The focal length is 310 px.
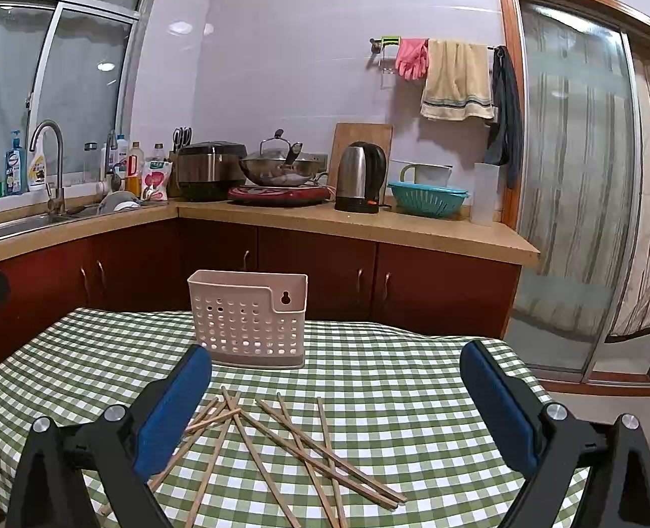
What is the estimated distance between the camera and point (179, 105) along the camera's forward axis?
147.0cm

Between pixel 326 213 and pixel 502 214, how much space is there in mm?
713

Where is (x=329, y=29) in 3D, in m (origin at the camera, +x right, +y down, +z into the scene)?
(0.011, -1.122, 1.160)

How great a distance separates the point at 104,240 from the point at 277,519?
0.853m

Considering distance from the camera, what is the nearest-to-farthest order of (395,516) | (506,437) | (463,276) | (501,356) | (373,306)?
(506,437) < (395,516) < (501,356) < (463,276) < (373,306)

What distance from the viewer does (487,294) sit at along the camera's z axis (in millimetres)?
683

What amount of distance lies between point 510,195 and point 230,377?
3.743 feet

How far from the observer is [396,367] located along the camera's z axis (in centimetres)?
49.4

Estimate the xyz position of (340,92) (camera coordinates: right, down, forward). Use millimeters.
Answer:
(64, -773, 1231)

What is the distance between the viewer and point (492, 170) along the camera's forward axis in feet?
2.848

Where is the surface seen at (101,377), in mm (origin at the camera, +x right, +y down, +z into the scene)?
(-366, 185, 378)

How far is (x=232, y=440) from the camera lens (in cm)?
32.2

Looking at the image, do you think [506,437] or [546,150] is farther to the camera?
[546,150]

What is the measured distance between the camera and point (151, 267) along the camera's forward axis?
3.056 feet

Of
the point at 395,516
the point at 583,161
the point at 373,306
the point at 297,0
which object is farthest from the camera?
the point at 297,0

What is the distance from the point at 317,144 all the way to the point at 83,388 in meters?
1.284

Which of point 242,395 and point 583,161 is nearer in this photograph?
point 242,395

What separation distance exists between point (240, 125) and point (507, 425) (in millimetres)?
1670

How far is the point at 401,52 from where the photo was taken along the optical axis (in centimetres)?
98.1

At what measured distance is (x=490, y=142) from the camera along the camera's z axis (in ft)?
3.320

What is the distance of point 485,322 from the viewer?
701mm

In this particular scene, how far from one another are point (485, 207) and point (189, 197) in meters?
1.092

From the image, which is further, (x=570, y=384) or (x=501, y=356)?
(x=570, y=384)
